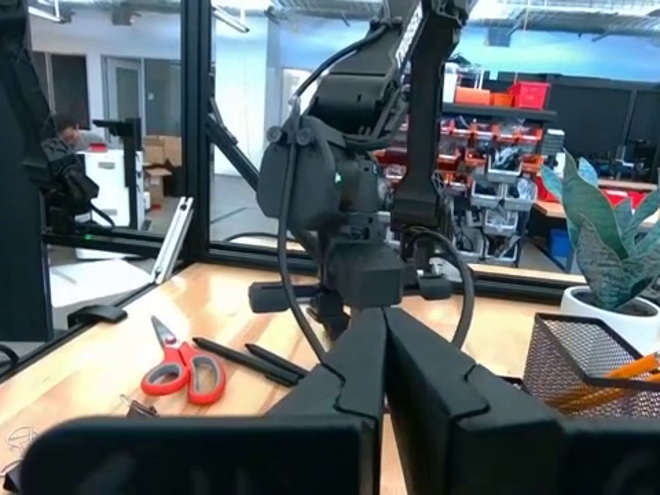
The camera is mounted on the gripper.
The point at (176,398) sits 15 in from the camera.
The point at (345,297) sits 14 in from the camera.
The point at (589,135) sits 138 in from the camera.
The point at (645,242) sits 17 in from the camera.
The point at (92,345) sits 18 in from the camera.
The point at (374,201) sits 15 in from the camera.
